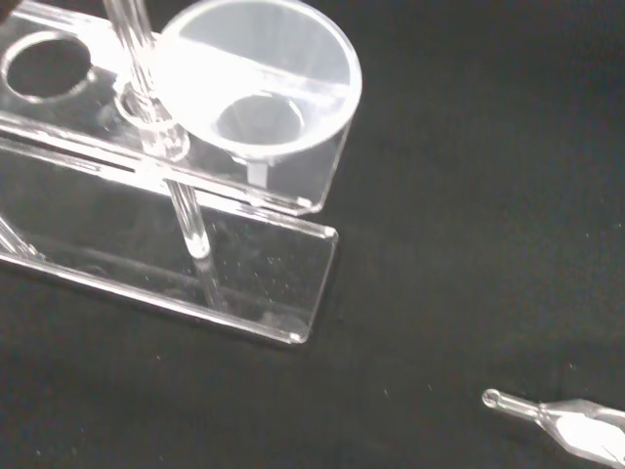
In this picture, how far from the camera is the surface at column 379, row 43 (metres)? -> 0.572m
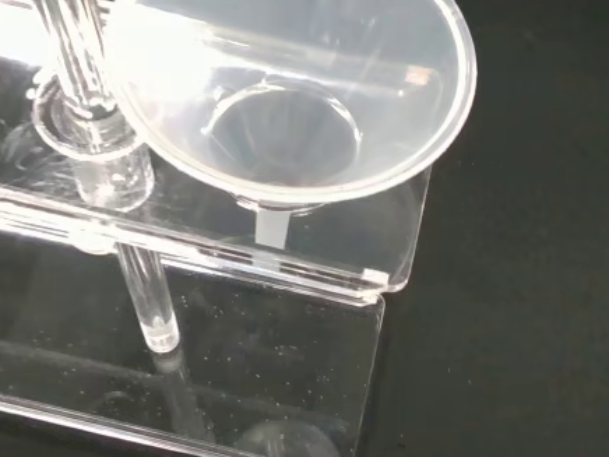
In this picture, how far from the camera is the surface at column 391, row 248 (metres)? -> 0.231m
